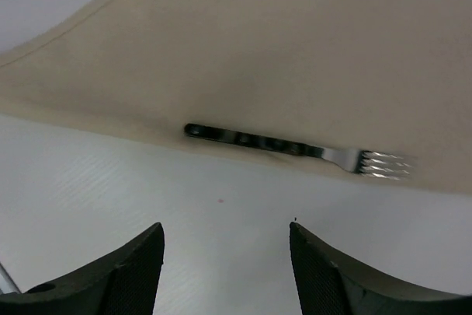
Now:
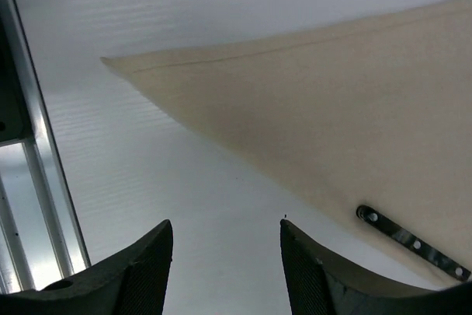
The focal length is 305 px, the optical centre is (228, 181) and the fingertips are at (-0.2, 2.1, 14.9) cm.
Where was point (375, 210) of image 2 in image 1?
[197, 124]
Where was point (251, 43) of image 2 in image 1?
[41, 35]
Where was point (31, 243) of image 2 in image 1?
out of view
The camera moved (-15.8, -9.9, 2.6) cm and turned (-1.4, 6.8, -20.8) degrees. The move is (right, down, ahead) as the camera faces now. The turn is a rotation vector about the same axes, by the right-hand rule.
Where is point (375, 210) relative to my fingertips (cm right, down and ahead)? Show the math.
In image 1: (197, 124)
Lens distortion: small
With the camera's turn undone = (197, 124) rotated by (1.4, -6.8, 20.8) degrees = (185, 101)
Disparity in x = 185 - 375 = -190 px
Pixels from centre = 185 - 228 = -43 px
Depth = (focal length * move right - pixels from centre * move ahead) / disparity = (305 * (-15.8) - (-43) * 2.6) / (-190) = (-4819 - (-111.8)) / (-190) = -4707.2 / (-190) = 24.8 cm
Right of the camera ≈ 12.1 cm
Down from the camera ≈ 2.3 cm
From the fingertips = (right, down, depth) - fingertips = (12.1, 2.3, 24.8) - (-0.2, 2.1, 14.9) = (12.3, 0.2, 9.9) cm
Is that point where the fingertips would close? no
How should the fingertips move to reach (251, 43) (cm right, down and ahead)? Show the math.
In image 1: (41, 35)
Lens distortion: small
With the camera's turn undone = (41, 35) rotated by (1.4, -6.8, 20.8) degrees = (58, -55)
Disparity in x = 58 - 251 = -193 px
Pixels from centre = 58 - 228 = -170 px
Depth = (focal length * move right - pixels from centre * move ahead) / disparity = (305 * (-15.8) - (-170) * 2.6) / (-193) = (-4819 - (-442)) / (-193) = -4377 / (-193) = 22.7 cm
Right of the camera ≈ 1.8 cm
Down from the camera ≈ -10.4 cm
From the fingertips = (right, down, depth) - fingertips = (1.8, -10.4, 22.7) - (-0.2, 2.1, 14.9) = (2.0, -12.5, 7.8) cm
Is that point where the fingertips would close? no
